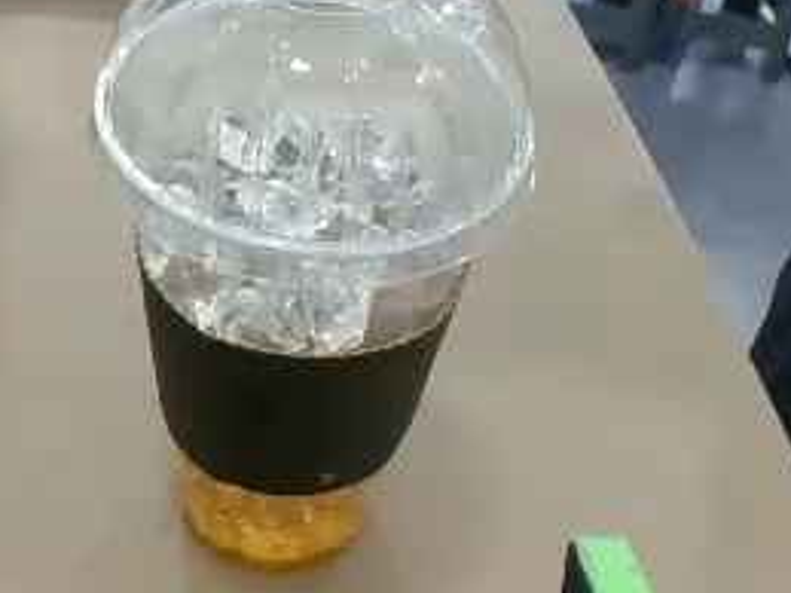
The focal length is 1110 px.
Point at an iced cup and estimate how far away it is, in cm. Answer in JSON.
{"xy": [313, 126], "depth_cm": 20.2}
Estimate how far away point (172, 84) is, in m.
0.205
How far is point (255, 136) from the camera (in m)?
0.202
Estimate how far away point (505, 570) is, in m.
0.315
